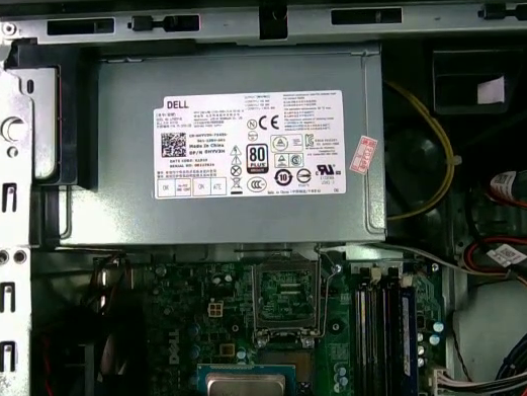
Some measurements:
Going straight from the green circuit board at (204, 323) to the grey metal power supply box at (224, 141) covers 172mm.
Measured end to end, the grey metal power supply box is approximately 115mm.
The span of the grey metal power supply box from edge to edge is 79mm.
